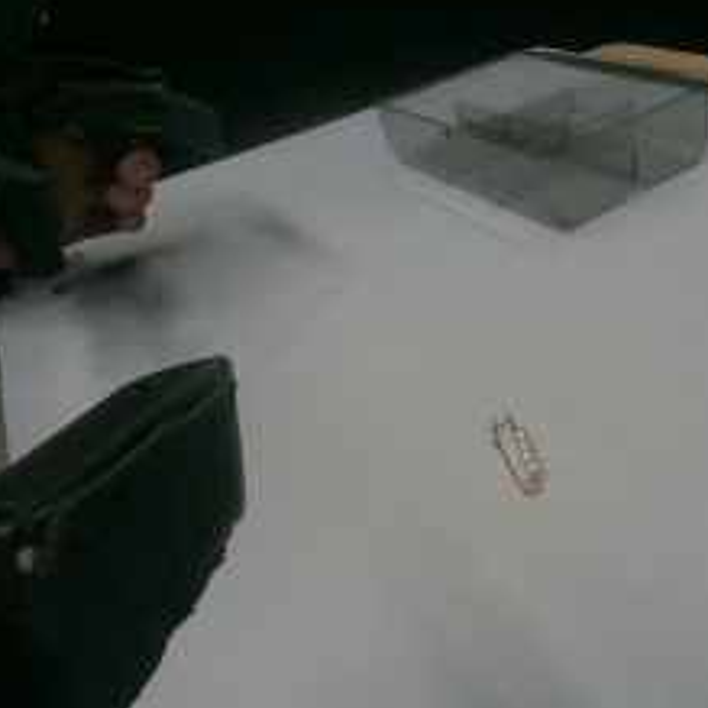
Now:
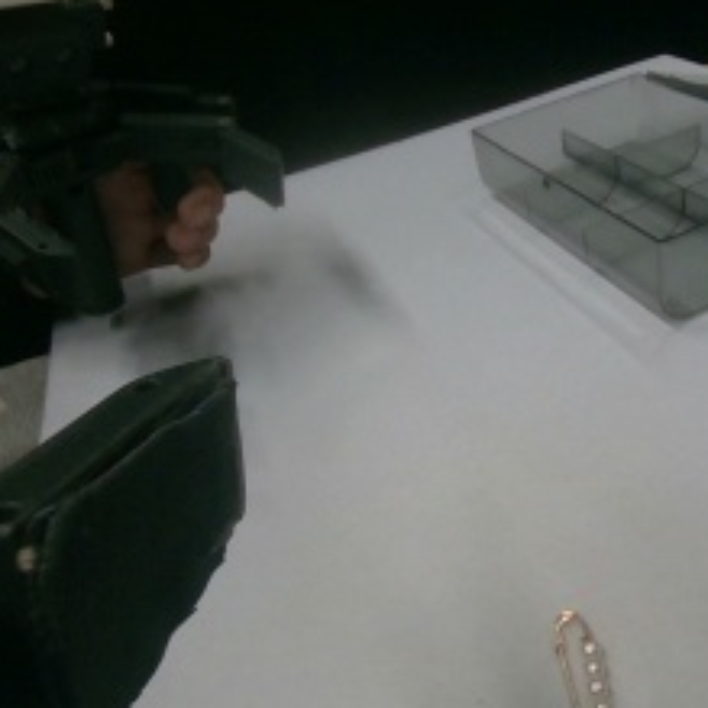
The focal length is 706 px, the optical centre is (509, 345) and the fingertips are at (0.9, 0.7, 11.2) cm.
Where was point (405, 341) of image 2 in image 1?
[337, 272]
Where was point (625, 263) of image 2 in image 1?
[520, 195]
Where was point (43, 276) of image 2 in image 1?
[17, 203]
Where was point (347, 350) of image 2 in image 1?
[285, 285]
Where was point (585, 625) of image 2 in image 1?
[513, 423]
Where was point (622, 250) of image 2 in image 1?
[517, 187]
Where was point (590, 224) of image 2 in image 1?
[487, 160]
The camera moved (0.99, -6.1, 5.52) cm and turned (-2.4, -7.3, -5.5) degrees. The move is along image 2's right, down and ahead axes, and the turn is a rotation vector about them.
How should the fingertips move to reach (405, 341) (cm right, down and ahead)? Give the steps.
Same point in image 1: (337, 272)
Lens distortion: small
Without the rotation = (337, 272) rotated by (2.4, 7.3, 5.5) degrees = (438, 232)
Parallax in y = 232 - 341 = -109 px
Pixels from centre = 232 - 345 = -113 px
Depth = (focal length * move down - pixels from centre * move ahead) / parallax = (706 * (-6.1) - (-113) * 5.52) / (-109) = (-4306.6 - (-623.76)) / (-109) = -3682.84 / (-109) = 33.8 cm
Right of the camera = (x - centre x) * depth / focal length = (405 - 509) * 33.8 / 706 = -5.0 cm
Down from the camera = (y - centre y) * depth / focal length = (341 - 345) * 33.8 / 706 = -0.2 cm
From the fingertips = (right, down, depth) - fingertips = (-5.0, -0.2, 33.8) - (0.9, 0.7, 11.2) = (-5.9, -0.9, 22.6) cm
Would closing now pinch that exact spot? no
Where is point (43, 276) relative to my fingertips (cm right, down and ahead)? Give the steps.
Same point in image 1: (17, 203)
Lens distortion: small
Without the rotation = (17, 203) rotated by (2.4, 7.3, 5.5) degrees = (152, 144)
Parallax in y = 144 - 276 = -132 px
Pixels from centre = 144 - 345 = -201 px
Depth = (focal length * move down - pixels from centre * move ahead) / parallax = (706 * (-6.1) - (-201) * 5.52) / (-132) = (-4306.6 - (-1109.52)) / (-132) = -3197.08 / (-132) = 24.2 cm
Right of the camera ≈ -16.2 cm
Down from the camera ≈ -2.4 cm
From the fingertips = (right, down, depth) - fingertips = (-16.2, -2.4, 24.2) - (0.9, 0.7, 11.2) = (-17.1, -3.1, 13.0) cm
Would closing now pinch that exact spot? no
